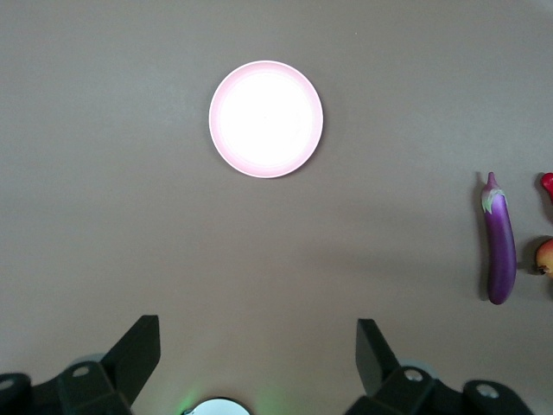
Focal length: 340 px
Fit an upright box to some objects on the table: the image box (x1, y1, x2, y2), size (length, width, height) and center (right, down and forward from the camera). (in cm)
1. pink plate: [209, 61, 323, 178]; [19.3, 19.2, 2.0]; [-1.8, -15.3, 59.5] cm

